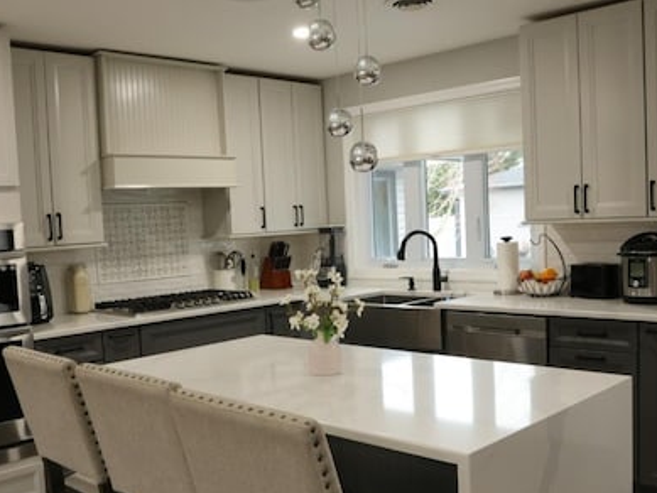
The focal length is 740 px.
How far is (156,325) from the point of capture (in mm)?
3985

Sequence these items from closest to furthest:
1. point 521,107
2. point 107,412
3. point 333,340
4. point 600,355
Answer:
1. point 107,412
2. point 333,340
3. point 600,355
4. point 521,107

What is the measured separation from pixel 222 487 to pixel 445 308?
2571 millimetres

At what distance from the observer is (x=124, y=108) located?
4311 mm

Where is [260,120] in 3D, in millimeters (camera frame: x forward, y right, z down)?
(5050, -454, -844)

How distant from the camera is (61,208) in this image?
409 centimetres

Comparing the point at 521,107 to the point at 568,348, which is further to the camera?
the point at 521,107

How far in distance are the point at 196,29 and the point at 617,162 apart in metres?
2.23

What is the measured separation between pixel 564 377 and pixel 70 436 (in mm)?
1472

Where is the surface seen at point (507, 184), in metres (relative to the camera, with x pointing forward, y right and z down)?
(4.61, 1.11, -0.38)

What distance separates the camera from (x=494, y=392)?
6.77ft

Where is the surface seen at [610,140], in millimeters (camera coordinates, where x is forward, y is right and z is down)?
(3722, 1403, -523)

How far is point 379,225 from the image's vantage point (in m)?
5.44

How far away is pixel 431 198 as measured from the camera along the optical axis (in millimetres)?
5071

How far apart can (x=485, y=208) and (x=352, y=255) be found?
43.7 inches

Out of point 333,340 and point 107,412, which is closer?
point 107,412

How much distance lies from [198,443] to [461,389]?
0.81 metres

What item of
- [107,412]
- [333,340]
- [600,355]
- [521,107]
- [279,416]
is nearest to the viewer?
[279,416]

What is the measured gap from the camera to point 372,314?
4.45 meters

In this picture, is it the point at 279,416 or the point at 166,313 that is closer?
the point at 279,416

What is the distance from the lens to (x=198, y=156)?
15.2 feet

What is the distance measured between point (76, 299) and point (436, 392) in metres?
2.79

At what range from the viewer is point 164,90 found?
14.7 ft
